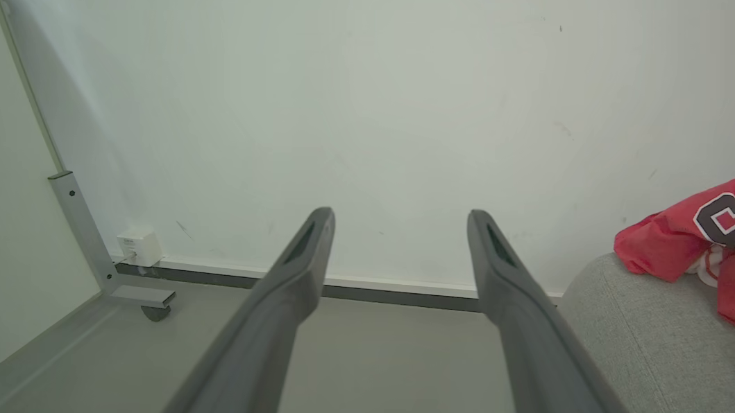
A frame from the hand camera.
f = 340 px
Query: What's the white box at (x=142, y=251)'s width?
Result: 9.4 cm.
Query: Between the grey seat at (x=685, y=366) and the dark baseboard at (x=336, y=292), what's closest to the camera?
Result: The grey seat.
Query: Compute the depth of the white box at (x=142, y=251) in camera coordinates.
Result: 89.0 cm.
